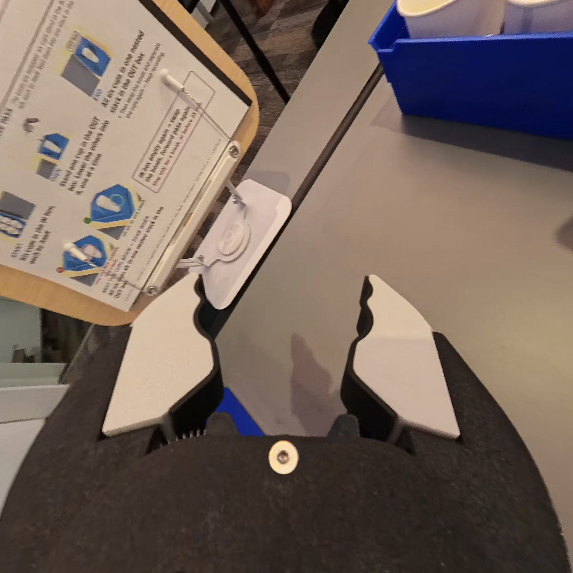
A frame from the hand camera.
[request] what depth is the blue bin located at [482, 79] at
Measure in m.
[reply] Close to 0.218 meters.
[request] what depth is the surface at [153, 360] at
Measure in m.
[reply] Close to 0.074 meters.
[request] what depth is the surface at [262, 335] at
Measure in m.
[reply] Close to 0.360 meters.
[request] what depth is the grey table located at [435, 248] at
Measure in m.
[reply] Close to 0.262 meters.
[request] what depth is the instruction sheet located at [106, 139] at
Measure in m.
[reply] Close to 0.243 meters.
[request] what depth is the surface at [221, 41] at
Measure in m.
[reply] Close to 2.631 meters.
